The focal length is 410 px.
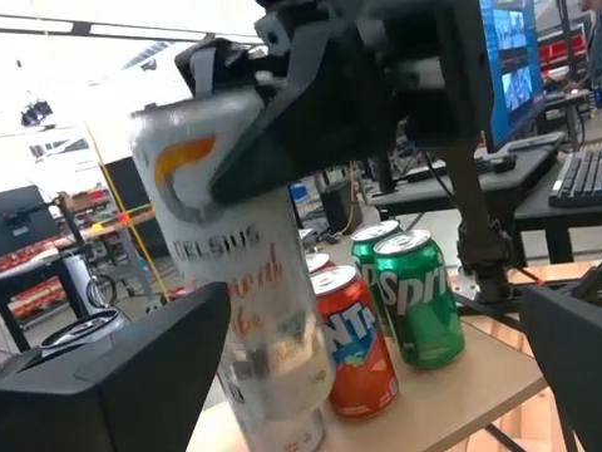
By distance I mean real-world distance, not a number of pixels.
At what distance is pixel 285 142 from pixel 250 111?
17 millimetres

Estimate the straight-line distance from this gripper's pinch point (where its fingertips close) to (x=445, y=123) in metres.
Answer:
0.083

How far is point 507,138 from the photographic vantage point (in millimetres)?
995

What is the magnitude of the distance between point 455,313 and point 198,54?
11.94 inches

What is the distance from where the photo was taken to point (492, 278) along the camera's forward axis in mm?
667

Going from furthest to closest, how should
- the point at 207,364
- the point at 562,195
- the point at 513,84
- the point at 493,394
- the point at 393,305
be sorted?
1. the point at 513,84
2. the point at 562,195
3. the point at 393,305
4. the point at 493,394
5. the point at 207,364

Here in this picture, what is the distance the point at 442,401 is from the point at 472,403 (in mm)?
25

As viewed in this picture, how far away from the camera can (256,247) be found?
0.547 ft

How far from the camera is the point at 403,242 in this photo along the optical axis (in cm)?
36.5

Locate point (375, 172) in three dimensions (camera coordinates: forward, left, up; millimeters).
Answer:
(1263, -236, 167)

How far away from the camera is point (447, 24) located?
0.127 metres

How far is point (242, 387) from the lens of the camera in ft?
0.618

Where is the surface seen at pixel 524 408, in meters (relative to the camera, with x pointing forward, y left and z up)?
(0.464, -0.271, -0.222)

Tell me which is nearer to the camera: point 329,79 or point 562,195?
point 329,79

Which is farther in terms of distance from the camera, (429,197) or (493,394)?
(429,197)

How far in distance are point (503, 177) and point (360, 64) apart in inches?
38.08

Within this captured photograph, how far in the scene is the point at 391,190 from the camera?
4.133ft

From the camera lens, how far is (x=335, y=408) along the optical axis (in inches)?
13.57

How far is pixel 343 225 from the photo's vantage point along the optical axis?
451.0cm

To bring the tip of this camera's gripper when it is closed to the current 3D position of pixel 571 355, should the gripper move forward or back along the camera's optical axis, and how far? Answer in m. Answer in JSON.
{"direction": "back", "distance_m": 0.026}

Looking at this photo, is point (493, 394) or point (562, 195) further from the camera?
point (562, 195)

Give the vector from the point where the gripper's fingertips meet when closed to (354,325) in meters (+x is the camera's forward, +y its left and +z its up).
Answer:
(0.211, -0.022, -0.059)

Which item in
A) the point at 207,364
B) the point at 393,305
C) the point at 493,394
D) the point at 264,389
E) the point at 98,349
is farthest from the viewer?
the point at 393,305

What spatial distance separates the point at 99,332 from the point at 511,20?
1.211 meters

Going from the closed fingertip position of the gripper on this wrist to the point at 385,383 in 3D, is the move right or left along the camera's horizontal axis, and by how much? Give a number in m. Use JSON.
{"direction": "right", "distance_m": 0.051}

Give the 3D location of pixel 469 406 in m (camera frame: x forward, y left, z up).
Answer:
(0.312, -0.135, -0.145)
